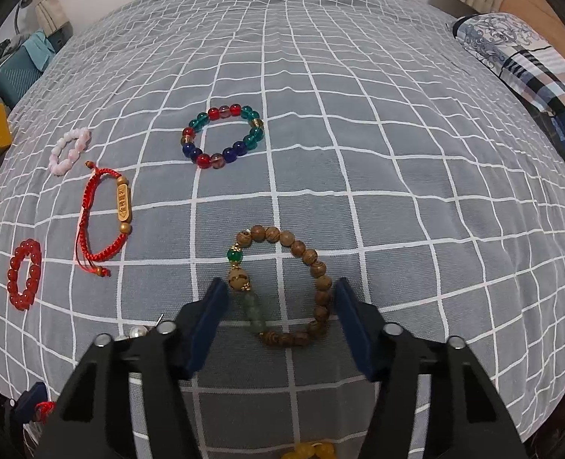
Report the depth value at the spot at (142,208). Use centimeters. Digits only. 13.2
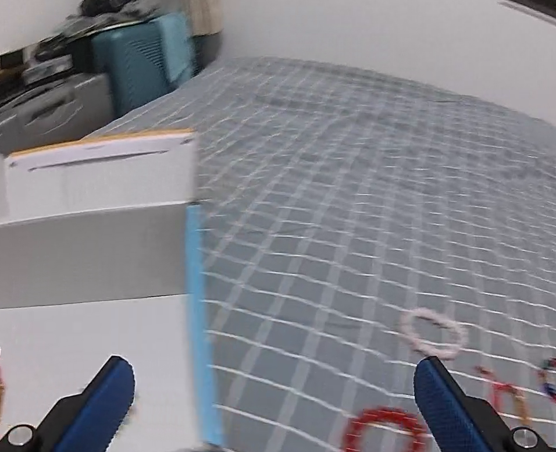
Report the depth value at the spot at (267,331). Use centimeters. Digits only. 35.2
